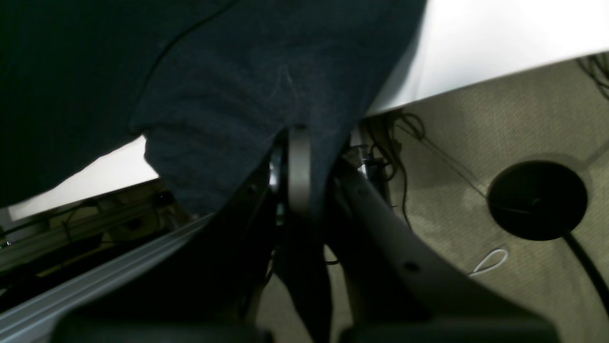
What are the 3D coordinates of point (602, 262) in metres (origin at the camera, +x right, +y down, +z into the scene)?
(0.764, 0.232, 0.653)

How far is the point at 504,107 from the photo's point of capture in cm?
66.7

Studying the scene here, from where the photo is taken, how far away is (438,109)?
73.2cm

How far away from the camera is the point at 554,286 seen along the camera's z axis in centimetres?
71.0

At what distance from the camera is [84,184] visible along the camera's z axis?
0.915ft

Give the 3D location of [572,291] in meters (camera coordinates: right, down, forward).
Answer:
(0.726, 0.324, 0.694)

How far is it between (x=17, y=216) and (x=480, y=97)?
3.210 ft

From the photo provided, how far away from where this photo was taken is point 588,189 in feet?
2.08

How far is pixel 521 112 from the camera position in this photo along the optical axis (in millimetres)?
654

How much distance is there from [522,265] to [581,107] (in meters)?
0.44

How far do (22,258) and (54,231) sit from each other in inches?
3.91

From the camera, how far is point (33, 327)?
18.9 cm

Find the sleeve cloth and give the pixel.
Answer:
(247, 95)

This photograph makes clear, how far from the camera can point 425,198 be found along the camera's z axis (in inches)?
31.70

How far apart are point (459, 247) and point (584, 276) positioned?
0.971 ft
